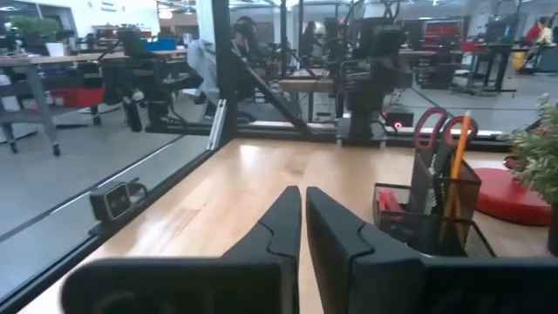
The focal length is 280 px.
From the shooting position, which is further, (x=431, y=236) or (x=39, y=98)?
(x=39, y=98)

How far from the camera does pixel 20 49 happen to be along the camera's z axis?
10.261 feet

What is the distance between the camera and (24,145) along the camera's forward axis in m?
3.466

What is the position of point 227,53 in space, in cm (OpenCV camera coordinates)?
(-13.0, -26.3, 72.2)

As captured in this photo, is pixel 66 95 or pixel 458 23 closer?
pixel 66 95

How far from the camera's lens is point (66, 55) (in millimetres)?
3028

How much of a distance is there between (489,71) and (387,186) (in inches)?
193.37

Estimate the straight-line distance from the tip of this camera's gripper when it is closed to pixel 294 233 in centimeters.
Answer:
4.0

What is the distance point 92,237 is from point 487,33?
5.175m

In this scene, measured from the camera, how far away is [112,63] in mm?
684

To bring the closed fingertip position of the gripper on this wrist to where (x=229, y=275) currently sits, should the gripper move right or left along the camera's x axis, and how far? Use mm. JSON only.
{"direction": "left", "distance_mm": 16}

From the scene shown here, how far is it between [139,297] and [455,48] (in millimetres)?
5055

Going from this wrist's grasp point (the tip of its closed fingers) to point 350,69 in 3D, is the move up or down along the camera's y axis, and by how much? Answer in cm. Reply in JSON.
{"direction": "up", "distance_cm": 19.1}

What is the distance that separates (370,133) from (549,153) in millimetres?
428

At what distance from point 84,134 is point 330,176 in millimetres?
4268

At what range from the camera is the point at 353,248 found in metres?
0.064

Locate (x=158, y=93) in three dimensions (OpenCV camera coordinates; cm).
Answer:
(-33.3, -17.5, 78.5)

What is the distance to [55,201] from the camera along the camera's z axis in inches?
85.24

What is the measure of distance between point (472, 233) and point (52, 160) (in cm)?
369.0

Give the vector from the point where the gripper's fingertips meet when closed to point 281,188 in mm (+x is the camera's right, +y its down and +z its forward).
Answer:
(-5, 40, 409)

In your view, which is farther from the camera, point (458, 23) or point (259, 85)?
point (458, 23)

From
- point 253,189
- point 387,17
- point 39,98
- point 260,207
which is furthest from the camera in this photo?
point 39,98

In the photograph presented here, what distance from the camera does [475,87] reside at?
4.232m

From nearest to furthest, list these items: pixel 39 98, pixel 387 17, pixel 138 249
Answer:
pixel 138 249, pixel 387 17, pixel 39 98

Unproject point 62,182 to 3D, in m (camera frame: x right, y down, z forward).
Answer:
(-1.885, 0.229, 2.454)

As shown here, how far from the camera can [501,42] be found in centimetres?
399.5

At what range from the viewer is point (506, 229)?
1.285ft
